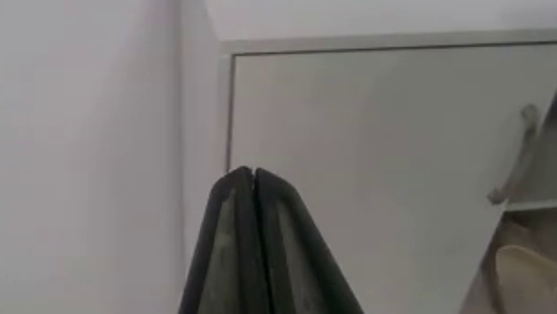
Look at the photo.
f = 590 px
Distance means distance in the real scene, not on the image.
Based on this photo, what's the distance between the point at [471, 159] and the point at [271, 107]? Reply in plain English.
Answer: It comes to 7.0 inches.
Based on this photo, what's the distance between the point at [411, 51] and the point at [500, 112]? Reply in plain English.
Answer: It comes to 3.9 inches.
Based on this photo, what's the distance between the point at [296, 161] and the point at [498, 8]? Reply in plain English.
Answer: It comes to 7.0 inches.
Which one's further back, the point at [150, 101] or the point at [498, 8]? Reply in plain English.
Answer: The point at [150, 101] is the more distant one.
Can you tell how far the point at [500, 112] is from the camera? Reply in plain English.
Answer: 18.6 inches from the camera.
